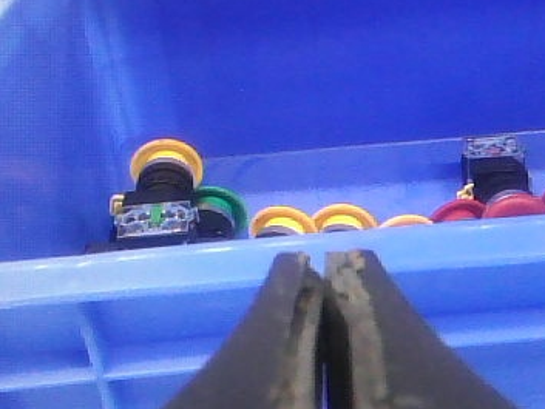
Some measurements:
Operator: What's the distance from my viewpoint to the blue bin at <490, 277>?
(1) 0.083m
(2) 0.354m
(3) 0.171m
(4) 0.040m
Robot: 3
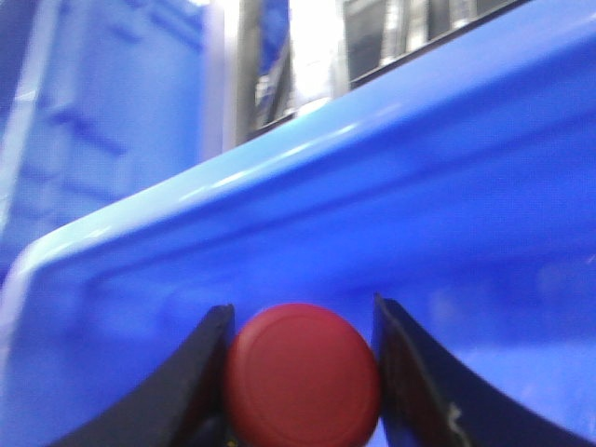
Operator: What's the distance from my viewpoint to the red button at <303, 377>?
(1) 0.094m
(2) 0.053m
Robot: 1
